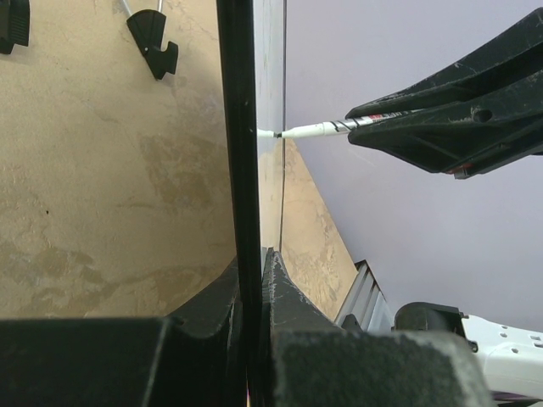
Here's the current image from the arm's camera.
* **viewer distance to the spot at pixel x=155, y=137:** 31.9 cm
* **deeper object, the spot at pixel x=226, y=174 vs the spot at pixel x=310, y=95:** the spot at pixel x=310, y=95
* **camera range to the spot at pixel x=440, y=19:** 54.7 cm
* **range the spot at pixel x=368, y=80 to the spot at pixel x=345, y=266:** 34.5 cm
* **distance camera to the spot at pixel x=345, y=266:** 59.4 cm
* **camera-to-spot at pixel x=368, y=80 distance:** 60.7 cm
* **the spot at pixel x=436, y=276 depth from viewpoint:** 62.9 cm
